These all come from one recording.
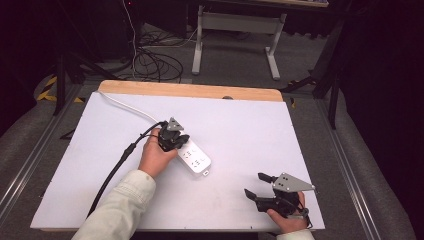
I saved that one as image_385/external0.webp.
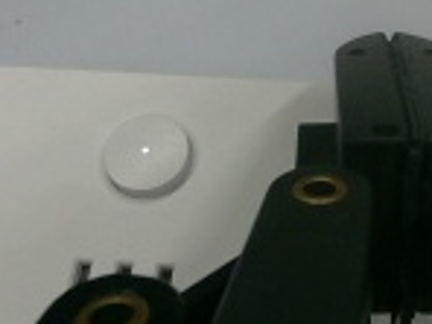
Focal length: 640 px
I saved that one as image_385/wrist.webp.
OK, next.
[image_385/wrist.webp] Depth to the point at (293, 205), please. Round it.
0.07 m.
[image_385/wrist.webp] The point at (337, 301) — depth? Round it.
0.06 m.
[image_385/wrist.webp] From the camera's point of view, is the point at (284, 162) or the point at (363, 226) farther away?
The point at (284, 162).
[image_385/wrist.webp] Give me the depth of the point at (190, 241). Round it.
0.11 m.
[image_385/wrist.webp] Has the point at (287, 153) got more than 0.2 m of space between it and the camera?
No.
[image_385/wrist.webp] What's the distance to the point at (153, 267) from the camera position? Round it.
0.11 m.
